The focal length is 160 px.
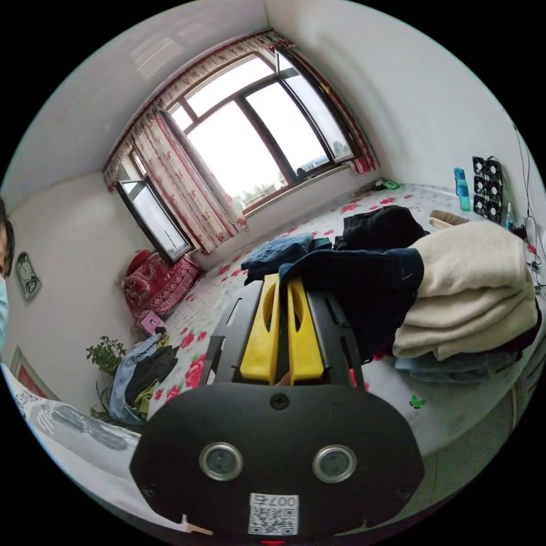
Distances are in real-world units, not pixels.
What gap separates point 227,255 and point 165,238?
3.187 ft

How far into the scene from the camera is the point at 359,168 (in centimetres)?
131.1

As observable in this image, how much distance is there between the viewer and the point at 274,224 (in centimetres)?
187.2

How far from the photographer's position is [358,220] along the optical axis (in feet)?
1.873

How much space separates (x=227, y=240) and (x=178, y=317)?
1.125m

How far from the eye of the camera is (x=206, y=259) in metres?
2.172

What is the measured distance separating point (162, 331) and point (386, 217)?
169.1 centimetres

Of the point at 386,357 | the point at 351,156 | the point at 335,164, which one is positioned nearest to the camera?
the point at 386,357

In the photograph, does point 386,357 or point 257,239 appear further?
point 257,239

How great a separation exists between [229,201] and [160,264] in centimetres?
117.3

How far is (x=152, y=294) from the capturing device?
1511mm

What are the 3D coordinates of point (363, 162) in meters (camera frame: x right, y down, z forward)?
(0.903, -1.182, 1.235)

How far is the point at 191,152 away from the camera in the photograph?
1.470 meters

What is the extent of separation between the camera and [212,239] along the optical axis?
2.010 meters

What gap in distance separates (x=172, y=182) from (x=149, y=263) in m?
1.090

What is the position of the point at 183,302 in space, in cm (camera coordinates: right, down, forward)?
(-108.3, 28.0, 171.5)

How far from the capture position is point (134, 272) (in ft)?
4.670

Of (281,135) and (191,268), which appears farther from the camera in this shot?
(191,268)

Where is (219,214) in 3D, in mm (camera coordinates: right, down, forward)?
(-672, -783, 1790)

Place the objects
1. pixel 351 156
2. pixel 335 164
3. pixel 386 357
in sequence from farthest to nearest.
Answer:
pixel 335 164, pixel 351 156, pixel 386 357

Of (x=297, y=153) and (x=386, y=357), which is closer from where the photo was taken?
(x=386, y=357)

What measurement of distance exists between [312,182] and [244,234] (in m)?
1.028

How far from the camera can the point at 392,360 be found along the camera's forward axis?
321 mm
